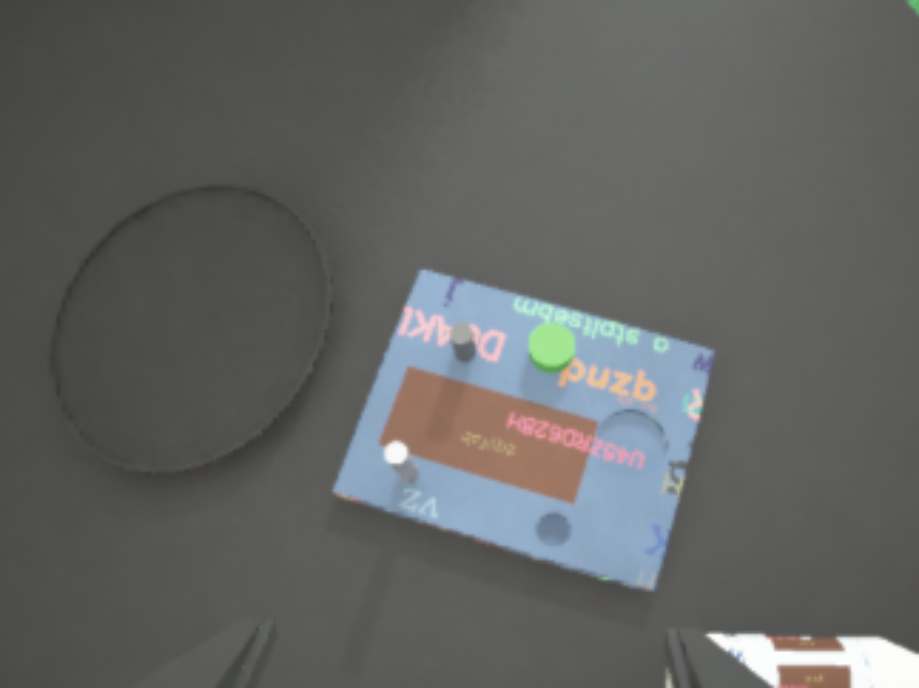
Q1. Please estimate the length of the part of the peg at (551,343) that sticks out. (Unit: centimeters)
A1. 0.9 cm

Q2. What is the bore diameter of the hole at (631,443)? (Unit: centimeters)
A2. 3.0 cm

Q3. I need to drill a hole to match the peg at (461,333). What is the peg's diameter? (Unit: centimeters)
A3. 0.9 cm

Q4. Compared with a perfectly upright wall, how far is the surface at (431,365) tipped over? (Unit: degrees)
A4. 90°

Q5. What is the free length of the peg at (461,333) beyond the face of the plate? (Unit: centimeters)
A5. 2.0 cm

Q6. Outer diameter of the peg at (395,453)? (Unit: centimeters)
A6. 0.8 cm

